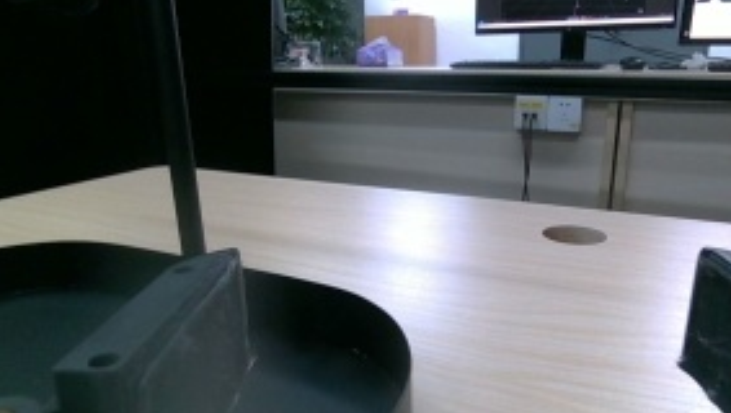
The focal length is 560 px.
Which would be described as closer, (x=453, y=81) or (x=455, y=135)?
(x=453, y=81)

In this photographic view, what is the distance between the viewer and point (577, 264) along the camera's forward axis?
1.203 feet

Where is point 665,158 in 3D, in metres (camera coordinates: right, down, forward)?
(0.711, -0.115, 1.278)

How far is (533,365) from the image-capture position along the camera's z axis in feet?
0.816

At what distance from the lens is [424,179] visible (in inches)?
64.20

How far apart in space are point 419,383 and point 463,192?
1.361 metres

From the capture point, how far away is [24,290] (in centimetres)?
34.7

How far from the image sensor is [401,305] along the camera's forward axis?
317mm

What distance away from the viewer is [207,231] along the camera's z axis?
0.475 metres

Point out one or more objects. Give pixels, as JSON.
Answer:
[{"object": "tray", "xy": [375, 409]}]

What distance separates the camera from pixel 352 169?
1.758 meters

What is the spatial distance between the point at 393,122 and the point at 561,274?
4.336 feet

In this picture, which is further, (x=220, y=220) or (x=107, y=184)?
(x=107, y=184)

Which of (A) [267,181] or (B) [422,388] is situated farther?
(A) [267,181]

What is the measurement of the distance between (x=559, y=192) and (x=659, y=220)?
101.3 cm

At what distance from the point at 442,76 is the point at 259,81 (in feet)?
1.604

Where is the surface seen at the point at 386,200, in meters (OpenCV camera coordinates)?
(0.022, -0.006, 0.561)

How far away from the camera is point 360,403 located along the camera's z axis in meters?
0.220
